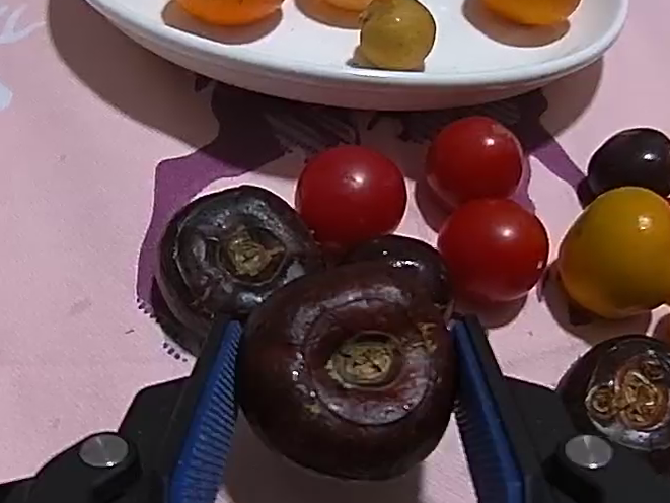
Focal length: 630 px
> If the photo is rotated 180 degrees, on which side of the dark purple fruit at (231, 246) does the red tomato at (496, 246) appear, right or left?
left
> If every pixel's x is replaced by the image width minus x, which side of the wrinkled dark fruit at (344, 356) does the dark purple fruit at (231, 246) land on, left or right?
right
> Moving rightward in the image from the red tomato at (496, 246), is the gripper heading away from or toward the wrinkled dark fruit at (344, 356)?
away from
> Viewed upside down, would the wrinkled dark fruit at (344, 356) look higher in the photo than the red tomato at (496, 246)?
yes
